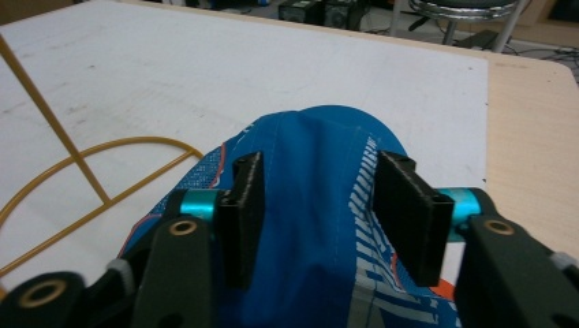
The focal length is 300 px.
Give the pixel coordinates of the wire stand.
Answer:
(82, 164)

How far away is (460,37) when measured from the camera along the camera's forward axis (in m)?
2.10

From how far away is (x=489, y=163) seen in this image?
10.18 inches

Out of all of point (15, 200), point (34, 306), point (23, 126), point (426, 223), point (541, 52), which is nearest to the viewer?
point (34, 306)

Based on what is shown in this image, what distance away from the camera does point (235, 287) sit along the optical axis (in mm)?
77

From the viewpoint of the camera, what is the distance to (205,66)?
40.2cm

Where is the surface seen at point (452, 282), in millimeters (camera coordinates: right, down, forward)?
(98, 72, 178)

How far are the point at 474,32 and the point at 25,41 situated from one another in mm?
2586

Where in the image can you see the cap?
(314, 137)

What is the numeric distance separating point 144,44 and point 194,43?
0.08 metres

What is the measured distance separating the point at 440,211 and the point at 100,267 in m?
0.21

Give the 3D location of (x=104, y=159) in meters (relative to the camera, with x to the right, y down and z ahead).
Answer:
(-0.167, -0.004, 0.266)

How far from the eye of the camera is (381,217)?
10.1 centimetres

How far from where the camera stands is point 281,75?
0.38 metres

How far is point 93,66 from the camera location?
0.41 meters

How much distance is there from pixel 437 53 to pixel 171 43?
1.314ft

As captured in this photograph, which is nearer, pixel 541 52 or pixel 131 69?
pixel 131 69

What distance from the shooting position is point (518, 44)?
2.03 meters

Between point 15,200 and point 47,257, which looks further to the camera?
point 15,200
